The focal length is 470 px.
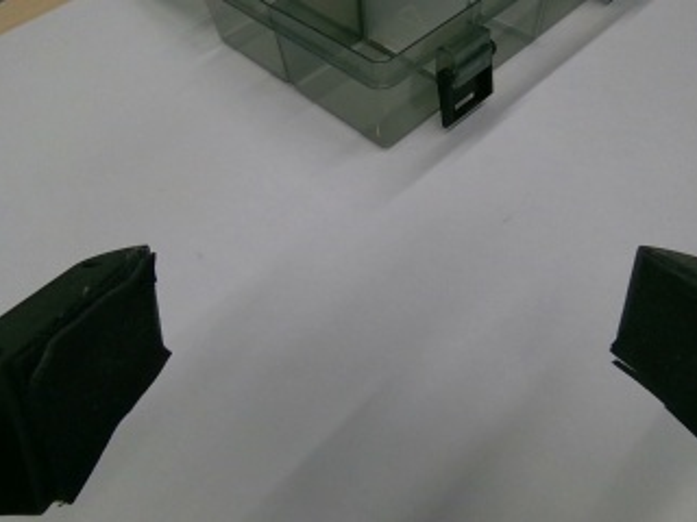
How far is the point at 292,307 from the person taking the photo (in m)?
0.159

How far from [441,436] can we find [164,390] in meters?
0.085

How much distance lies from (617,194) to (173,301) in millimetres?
162

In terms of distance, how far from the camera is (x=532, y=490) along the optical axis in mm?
121

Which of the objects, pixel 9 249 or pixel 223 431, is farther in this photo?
pixel 9 249

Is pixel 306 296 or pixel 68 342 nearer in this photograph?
pixel 68 342

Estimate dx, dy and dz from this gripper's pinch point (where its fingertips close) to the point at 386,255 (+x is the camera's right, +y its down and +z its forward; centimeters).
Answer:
(0.2, -0.9, 5.2)

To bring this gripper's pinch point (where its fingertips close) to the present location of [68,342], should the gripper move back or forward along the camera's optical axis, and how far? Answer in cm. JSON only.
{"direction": "back", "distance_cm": 4.7}

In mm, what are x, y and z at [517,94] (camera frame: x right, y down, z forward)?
(73, -72, 202)

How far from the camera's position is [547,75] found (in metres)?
0.206

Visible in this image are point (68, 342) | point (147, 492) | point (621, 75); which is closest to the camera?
point (68, 342)

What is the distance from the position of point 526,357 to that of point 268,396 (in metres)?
0.078

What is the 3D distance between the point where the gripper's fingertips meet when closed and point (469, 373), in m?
0.044

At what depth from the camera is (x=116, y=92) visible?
9.34 inches

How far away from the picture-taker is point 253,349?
15.2 centimetres

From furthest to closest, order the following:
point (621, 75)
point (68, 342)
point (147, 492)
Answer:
point (621, 75) > point (147, 492) > point (68, 342)

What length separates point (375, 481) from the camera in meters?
0.127

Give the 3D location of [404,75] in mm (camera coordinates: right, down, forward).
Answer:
(19, -65, 163)

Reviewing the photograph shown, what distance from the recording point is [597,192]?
169 millimetres

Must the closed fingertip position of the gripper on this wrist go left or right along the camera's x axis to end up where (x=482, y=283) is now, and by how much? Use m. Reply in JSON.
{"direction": "right", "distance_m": 0.033}

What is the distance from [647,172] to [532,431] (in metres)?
0.108

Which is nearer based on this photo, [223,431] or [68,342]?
[68,342]

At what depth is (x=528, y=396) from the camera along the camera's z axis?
134 mm

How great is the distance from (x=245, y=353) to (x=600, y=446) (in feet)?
0.347

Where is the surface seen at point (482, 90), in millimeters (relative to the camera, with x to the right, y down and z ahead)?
(55, -70, 193)

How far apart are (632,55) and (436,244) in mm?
135

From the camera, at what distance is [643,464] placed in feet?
0.396
